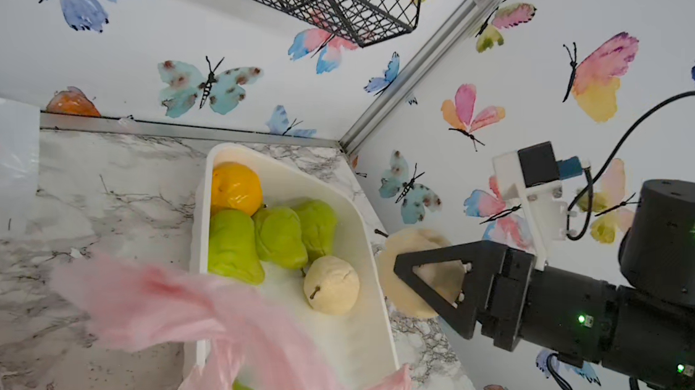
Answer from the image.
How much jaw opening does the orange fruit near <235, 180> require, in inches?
The estimated width of the orange fruit near <235, 180> is 2.2 in.
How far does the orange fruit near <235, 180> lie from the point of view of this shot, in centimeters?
From the viewpoint of this photo, the orange fruit near <235, 180> is 49.2 cm away.
